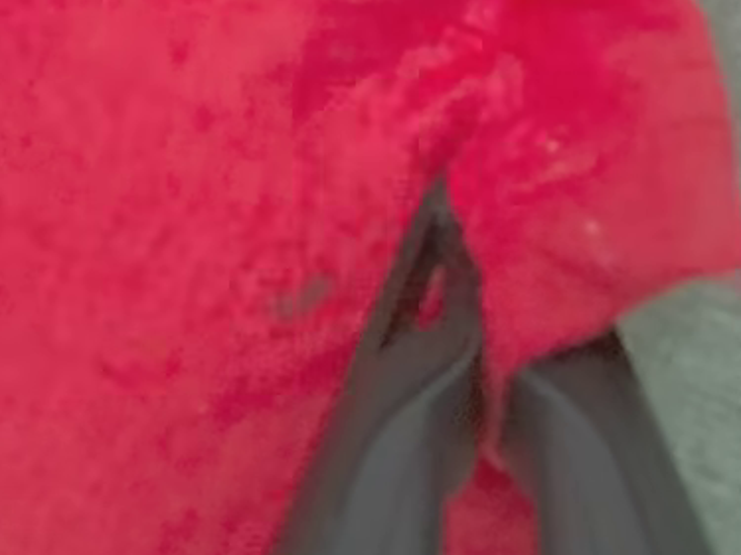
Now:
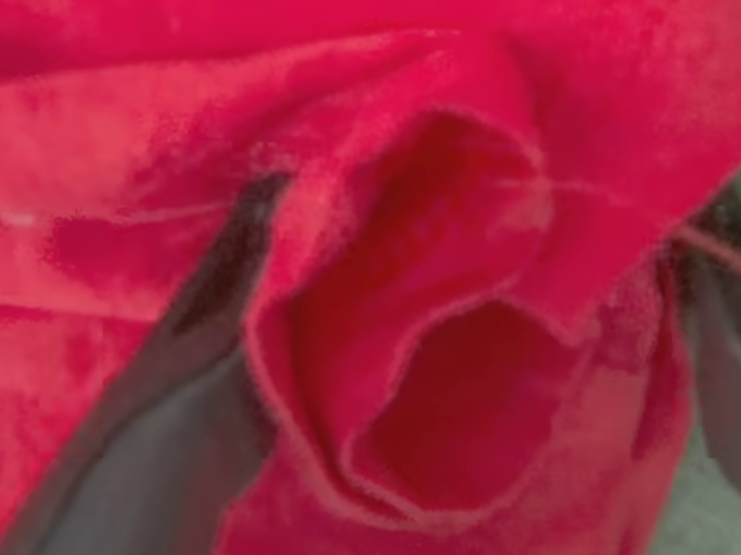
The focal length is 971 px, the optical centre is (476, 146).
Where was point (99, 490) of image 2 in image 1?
moved
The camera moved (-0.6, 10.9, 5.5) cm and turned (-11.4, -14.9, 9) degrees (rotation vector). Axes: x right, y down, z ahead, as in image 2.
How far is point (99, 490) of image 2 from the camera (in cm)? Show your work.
Same point in image 1: it moved, so can't triangulate
Depth ~ 7.0 cm
